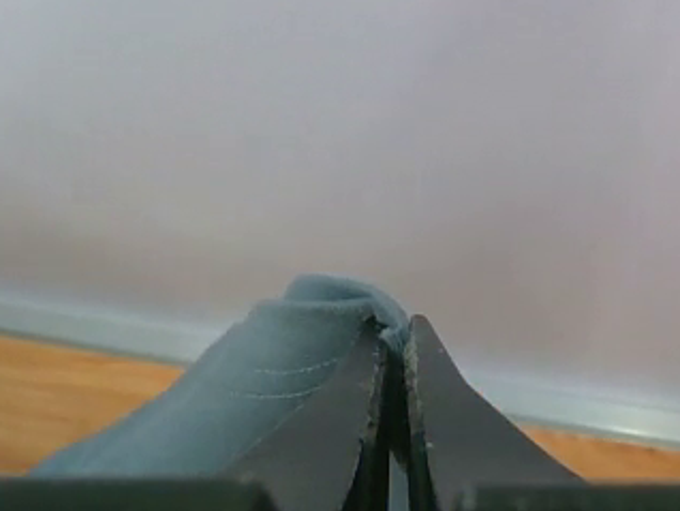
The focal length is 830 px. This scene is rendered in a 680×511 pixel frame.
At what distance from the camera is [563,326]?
52.9 centimetres

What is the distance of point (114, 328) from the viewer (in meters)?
0.681

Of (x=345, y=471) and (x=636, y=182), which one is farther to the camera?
(x=636, y=182)

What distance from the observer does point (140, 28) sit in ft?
1.373

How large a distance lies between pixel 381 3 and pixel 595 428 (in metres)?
0.350

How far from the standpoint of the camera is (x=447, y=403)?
4.08 inches

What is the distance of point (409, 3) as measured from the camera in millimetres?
362

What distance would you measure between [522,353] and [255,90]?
26.7 cm

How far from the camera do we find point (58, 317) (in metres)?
0.694

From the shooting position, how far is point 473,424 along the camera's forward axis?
0.097 metres

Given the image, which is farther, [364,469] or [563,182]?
[563,182]

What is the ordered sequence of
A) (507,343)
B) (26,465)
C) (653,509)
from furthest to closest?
1. (26,465)
2. (507,343)
3. (653,509)

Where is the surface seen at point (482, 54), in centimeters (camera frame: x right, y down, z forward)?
(6.5, -9.2, 37.3)

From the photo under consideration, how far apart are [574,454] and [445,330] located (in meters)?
0.121

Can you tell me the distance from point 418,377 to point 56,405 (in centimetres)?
57.9

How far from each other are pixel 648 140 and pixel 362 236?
0.187 m

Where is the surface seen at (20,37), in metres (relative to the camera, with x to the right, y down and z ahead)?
(-0.168, -0.115, 0.446)

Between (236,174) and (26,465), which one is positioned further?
(26,465)

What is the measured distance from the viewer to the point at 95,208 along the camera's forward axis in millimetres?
558

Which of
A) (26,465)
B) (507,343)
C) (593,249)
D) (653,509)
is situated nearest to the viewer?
(653,509)

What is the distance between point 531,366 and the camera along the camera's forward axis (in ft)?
1.899

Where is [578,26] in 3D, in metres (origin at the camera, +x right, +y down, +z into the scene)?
(0.103, -0.098, 0.347)

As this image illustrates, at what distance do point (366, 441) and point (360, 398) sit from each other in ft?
0.047
